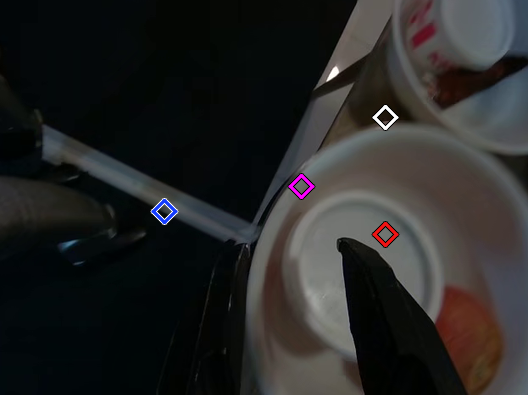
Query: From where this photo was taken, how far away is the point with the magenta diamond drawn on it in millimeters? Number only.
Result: 141
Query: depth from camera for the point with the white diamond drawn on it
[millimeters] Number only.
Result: 250
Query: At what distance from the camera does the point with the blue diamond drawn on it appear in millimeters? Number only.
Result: 889
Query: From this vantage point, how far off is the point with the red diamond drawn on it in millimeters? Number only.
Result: 159
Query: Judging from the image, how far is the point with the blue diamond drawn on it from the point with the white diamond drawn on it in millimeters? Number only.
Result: 733
